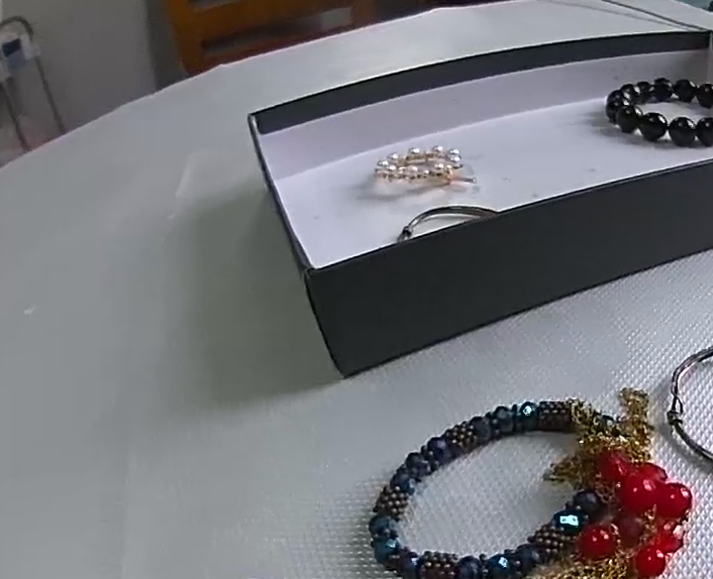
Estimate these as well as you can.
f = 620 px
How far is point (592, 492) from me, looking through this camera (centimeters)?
Approximately 13.5 cm
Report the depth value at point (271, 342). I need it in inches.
Approximately 8.7 in
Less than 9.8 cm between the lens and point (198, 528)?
No
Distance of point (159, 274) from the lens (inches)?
Approximately 11.3 in
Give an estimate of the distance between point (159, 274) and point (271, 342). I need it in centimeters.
Approximately 9.4 cm
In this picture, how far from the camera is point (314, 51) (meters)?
Approximately 0.578 m
